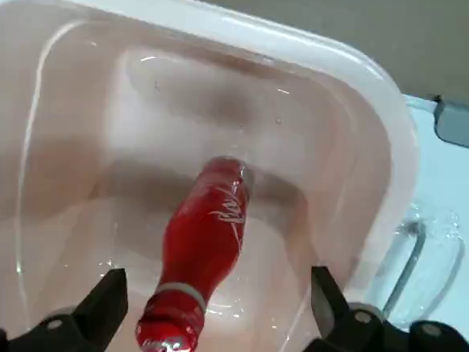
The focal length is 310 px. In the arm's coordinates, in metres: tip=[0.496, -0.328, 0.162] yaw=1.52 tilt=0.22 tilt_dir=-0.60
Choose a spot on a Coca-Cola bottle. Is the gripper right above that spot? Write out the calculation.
Coca-Cola bottle: pixel (203, 231)
Where the gripper would land: (235, 216)
Gap right in the picture: about -0.017 m
Gap up in the picture: about 0.001 m
Picture right, in the arm's axes = (cos(yaw), sin(yaw)) = (cos(1.52), sin(1.52)) = (0.051, 0.999)
Picture up, in the arm's axes = (-sin(yaw), cos(yaw)) = (-0.999, 0.051)
Move = gap right * picture right + gap up * picture up = -0.017 * (0.051, 0.999) + 0.001 * (-0.999, 0.051) = (-0.002, -0.017) m
New position = tip + move = (0.496, -0.328) + (-0.002, -0.017) = (0.494, -0.345) m
Length of the move = sqrt((-0.002)^2 + (-0.017)^2) = 0.017 m
Lined up (within 0.02 m)? 0.017 < 0.02, so yes
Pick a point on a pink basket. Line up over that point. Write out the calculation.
Pink basket: pixel (222, 18)
Where the gripper would land: (235, 216)
Gap right in the picture: about 0.001 m
Gap up in the picture: about 0.116 m
Picture right, in the arm's axes = (cos(yaw), sin(yaw)) = (cos(1.52), sin(1.52)) = (0.051, 0.999)
Picture up, in the arm's axes = (-sin(yaw), cos(yaw)) = (-0.999, 0.051)
Move = gap right * picture right + gap up * picture up = 0.001 * (0.051, 0.999) + 0.116 * (-0.999, 0.051) = (-0.116, 0.007) m
New position = tip + move = (0.496, -0.328) + (-0.116, 0.007) = (0.380, -0.321) m
Length of the move = sqrt((-0.116)^2 + 0.007^2) = 0.116 m
Lined up before the move (within 0.02 m)? 0.116 >= 0.02, so no
